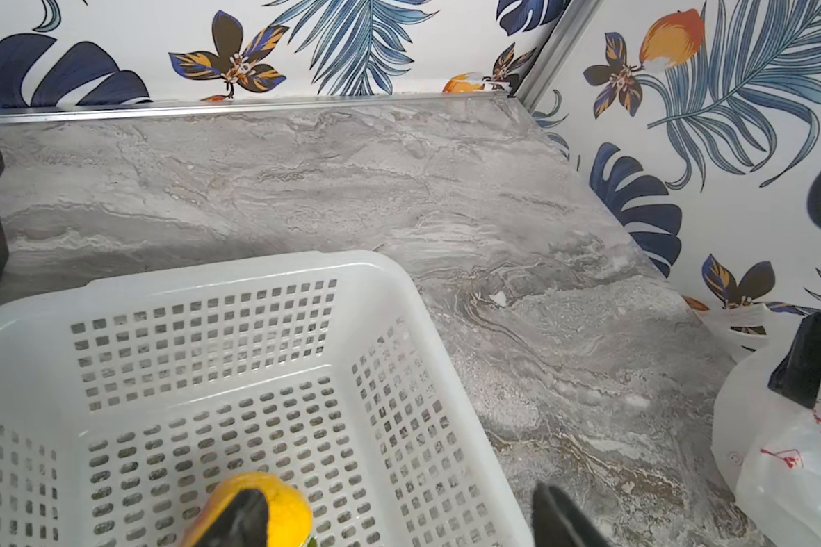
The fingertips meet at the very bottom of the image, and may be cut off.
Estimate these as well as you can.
sideways move needed to align with the white perforated basket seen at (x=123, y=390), in centimetres? Count right as positive.
-18.7
how far till the fingertips are even with the white perforated basket
[centimetres]
17.7
